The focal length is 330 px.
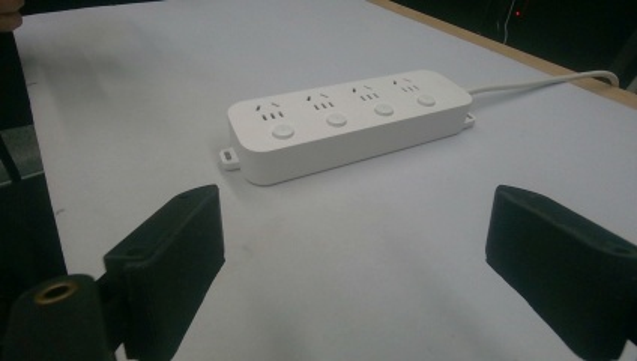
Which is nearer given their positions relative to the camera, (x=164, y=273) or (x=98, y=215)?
(x=164, y=273)

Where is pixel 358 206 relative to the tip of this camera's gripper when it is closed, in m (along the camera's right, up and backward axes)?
(0.019, -0.009, -0.111)

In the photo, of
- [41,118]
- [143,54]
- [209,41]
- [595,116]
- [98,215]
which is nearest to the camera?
[98,215]

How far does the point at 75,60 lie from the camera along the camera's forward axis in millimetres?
353

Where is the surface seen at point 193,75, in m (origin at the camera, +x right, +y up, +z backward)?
(-0.132, 0.112, -0.344)

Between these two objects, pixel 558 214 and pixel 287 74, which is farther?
pixel 287 74

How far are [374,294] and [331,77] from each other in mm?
252

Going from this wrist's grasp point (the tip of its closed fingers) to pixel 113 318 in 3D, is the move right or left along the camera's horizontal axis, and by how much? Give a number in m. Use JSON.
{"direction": "left", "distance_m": 0.046}

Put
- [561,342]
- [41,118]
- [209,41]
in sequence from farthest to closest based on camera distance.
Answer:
[209,41], [41,118], [561,342]

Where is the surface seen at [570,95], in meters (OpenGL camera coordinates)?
(0.277, 0.094, -0.354)

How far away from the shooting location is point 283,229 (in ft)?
0.677

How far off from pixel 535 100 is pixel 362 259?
286 millimetres

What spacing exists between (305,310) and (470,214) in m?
0.132

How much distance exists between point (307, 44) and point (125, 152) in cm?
26.7

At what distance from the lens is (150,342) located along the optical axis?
63 millimetres

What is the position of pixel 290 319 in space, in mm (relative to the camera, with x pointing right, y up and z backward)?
(-13, -70, -165)

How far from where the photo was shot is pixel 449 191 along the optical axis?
0.239m

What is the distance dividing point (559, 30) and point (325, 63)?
173.6cm

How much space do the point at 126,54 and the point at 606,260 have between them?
1.450 ft

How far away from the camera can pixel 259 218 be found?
0.693ft

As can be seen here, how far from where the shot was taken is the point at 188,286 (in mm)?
76

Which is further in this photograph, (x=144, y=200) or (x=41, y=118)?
(x=41, y=118)

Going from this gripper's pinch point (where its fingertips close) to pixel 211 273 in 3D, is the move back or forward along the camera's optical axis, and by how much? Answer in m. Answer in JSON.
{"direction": "back", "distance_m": 0.024}

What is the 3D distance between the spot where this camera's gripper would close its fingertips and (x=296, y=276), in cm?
8.6

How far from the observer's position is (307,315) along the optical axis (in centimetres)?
16.8

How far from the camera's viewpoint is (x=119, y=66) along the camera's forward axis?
13.71 inches

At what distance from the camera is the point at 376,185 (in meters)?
0.239
